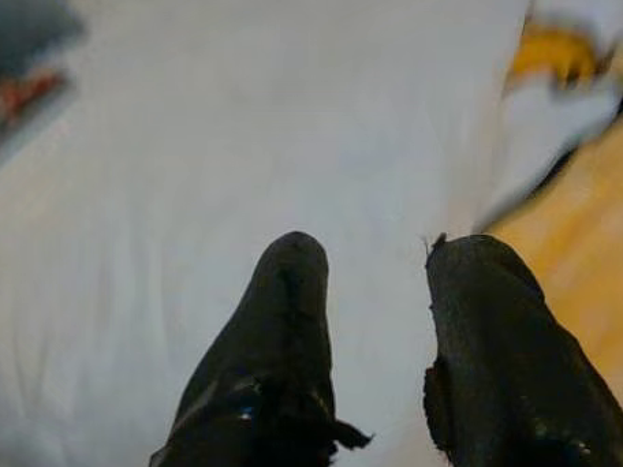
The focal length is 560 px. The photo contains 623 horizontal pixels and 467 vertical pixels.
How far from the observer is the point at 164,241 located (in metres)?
0.337

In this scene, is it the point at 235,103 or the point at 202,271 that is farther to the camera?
the point at 235,103

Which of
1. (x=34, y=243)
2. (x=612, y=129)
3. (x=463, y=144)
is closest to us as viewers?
(x=612, y=129)

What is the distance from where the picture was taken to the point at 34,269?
369mm

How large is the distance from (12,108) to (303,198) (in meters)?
0.351

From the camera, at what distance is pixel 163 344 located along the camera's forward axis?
0.294m

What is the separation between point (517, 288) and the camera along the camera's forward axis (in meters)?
0.076

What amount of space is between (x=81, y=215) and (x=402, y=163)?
0.739 feet

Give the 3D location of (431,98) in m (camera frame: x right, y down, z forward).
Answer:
(0.076, -0.085, 0.340)

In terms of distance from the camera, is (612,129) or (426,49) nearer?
(612,129)

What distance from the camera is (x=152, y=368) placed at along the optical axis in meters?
0.292

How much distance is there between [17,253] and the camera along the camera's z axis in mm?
385

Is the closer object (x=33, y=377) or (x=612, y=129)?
(x=612, y=129)

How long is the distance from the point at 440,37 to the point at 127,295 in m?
0.272

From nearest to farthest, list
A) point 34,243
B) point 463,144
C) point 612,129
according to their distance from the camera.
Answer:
point 612,129 → point 463,144 → point 34,243

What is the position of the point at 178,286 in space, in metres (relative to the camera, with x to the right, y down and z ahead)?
(-0.073, 0.029, 0.311)

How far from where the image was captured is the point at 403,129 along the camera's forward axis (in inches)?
12.96

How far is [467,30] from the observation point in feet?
1.242

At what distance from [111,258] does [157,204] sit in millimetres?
45

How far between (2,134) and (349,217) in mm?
364

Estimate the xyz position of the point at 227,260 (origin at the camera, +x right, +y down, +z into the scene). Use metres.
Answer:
(-0.046, 0.015, 0.308)

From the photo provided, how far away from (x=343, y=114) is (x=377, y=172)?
2.69 inches

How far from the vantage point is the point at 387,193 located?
0.299 meters
